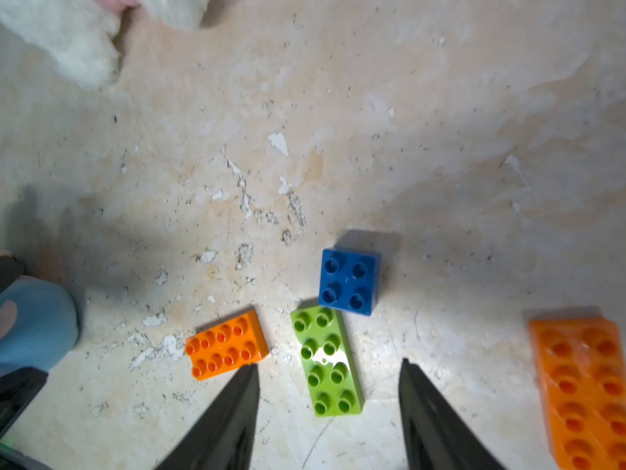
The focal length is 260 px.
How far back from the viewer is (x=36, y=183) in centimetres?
30.5

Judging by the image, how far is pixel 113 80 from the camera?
24.8 centimetres

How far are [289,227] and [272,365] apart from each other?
0.311 ft

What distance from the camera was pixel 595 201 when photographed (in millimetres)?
122

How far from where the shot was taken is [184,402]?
22.7 centimetres

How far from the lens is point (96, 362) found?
0.891 ft

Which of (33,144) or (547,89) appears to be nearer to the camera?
(547,89)

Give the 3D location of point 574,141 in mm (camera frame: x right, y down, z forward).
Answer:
(128, -43, 124)

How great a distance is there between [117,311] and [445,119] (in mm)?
311

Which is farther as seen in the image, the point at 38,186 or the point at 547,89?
the point at 38,186

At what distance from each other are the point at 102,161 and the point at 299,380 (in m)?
0.264

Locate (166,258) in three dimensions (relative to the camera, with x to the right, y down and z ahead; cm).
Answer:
(-12.6, 1.8, 23.1)

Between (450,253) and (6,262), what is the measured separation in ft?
0.910

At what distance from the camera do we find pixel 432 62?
14.7cm

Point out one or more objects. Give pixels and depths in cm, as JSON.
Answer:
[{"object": "lime green brick", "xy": [326, 358], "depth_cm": 16.6}]

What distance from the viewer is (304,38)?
17.5cm

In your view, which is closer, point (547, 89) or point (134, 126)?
point (547, 89)

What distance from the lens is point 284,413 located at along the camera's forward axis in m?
0.192
